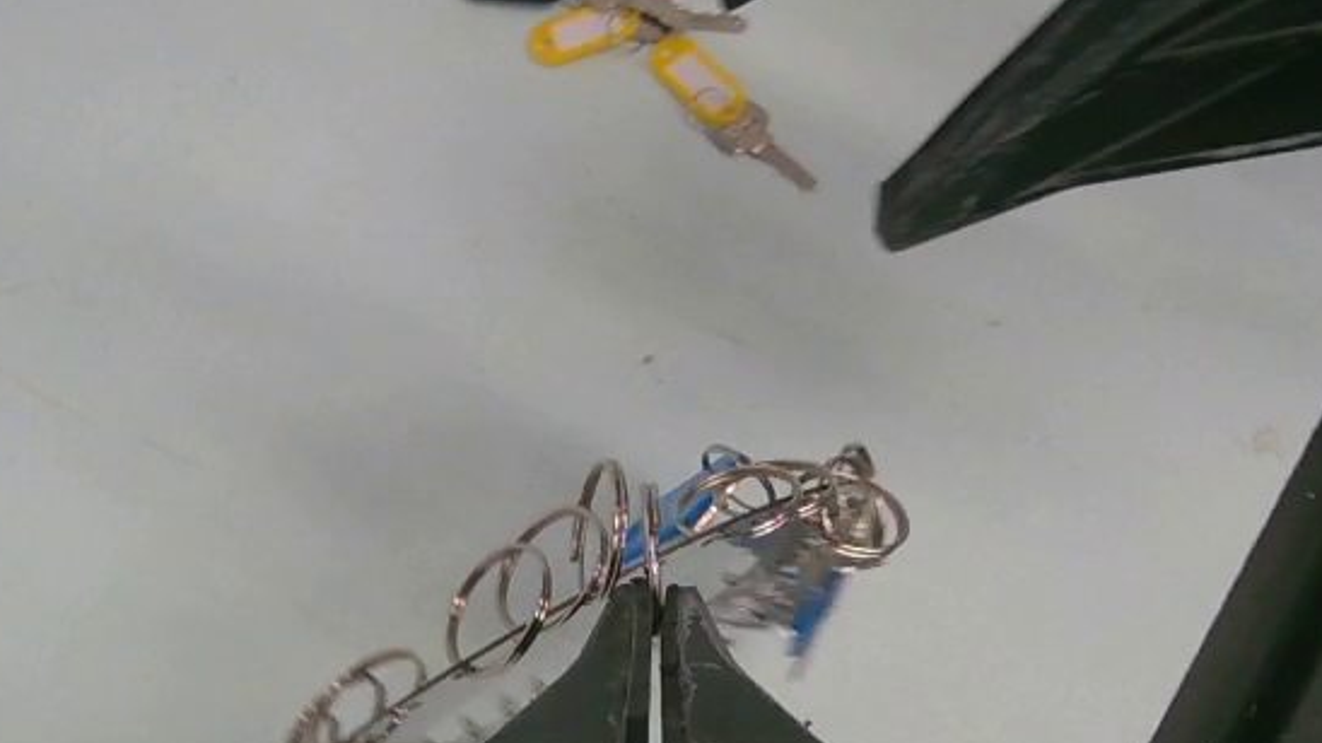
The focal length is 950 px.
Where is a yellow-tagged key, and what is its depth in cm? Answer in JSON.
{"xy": [575, 32], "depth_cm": 40.7}
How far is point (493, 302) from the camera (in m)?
0.389
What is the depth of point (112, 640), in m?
0.364
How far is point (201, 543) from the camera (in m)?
0.371
